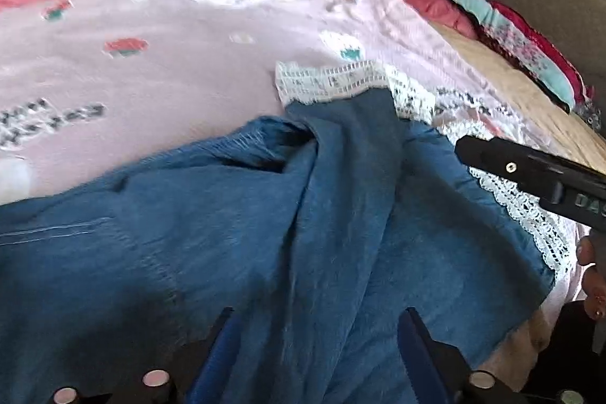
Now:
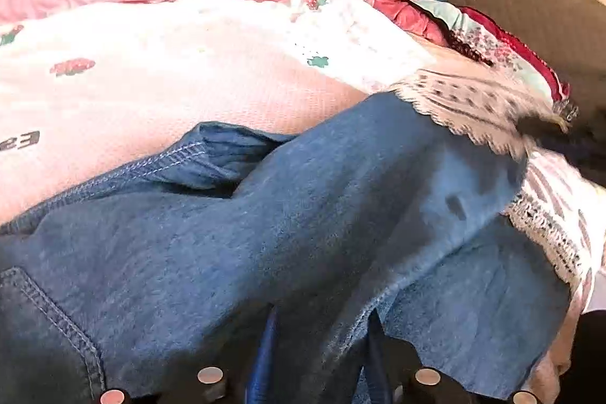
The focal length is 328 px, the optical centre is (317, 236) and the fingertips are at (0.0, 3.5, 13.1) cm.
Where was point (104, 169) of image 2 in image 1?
[172, 144]
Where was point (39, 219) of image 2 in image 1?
[122, 181]
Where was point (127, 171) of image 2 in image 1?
[198, 148]
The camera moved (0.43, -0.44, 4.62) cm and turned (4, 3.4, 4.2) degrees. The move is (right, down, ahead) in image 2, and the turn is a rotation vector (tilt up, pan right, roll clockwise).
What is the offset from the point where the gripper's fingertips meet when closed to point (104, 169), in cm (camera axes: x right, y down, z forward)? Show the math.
Match in image 1: (172, 144)
Lens distortion: too large to triangulate
Estimated depth ~ 17.3 cm
Right of the camera ~ -13.4 cm
Down from the camera ~ -4.2 cm
Offset = (right, down, depth) - fingertips = (-13.4, -4.2, 17.3) - (0.0, 3.5, 13.1) = (-13.4, -7.7, 4.2) cm
Would the fingertips close on that exact spot? no
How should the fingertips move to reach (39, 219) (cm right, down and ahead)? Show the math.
Match in image 1: (122, 181)
Lens distortion: too large to triangulate
Estimated depth ~ 11.2 cm
Right of the camera ~ -13.0 cm
Down from the camera ~ -0.8 cm
Offset = (right, down, depth) - fingertips = (-13.0, -0.8, 11.2) - (0.0, 3.5, 13.1) = (-13.0, -4.3, -1.9) cm
Would the fingertips close on that exact spot? no
